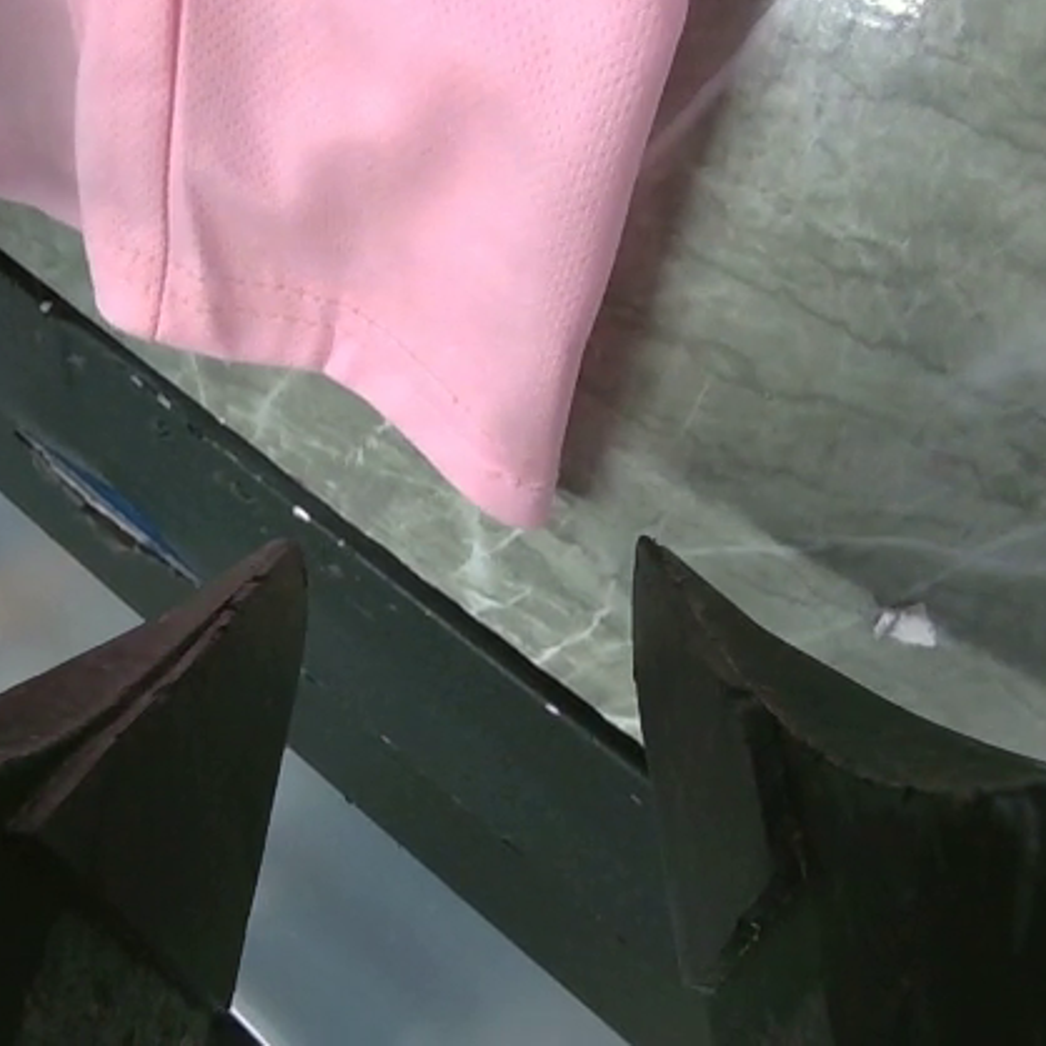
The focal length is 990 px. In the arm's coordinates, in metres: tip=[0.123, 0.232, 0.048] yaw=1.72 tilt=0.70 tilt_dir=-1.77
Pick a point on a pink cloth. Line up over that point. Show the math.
Pink cloth: pixel (326, 88)
Where the gripper would land: (602, 445)
Gap right in the picture ~ -0.044 m
Gap up in the picture ~ 0.058 m
Picture right, in the arm's axes = (cos(yaw), sin(yaw)) = (cos(1.72), sin(1.72)) = (-0.149, 0.989)
Picture up, in the arm's axes = (-sin(yaw), cos(yaw)) = (-0.989, -0.149)
Move = gap right * picture right + gap up * picture up = -0.044 * (-0.149, 0.989) + 0.058 * (-0.989, -0.149) = (-0.051, -0.052) m
New position = tip + move = (0.123, 0.232) + (-0.051, -0.052) = (0.072, 0.180) m
Distance to move = sqrt((-0.051)**2 + (-0.052)**2) = 0.073 m
Lined up to begin with (within 0.02 m)? 0.073 >= 0.02, so no
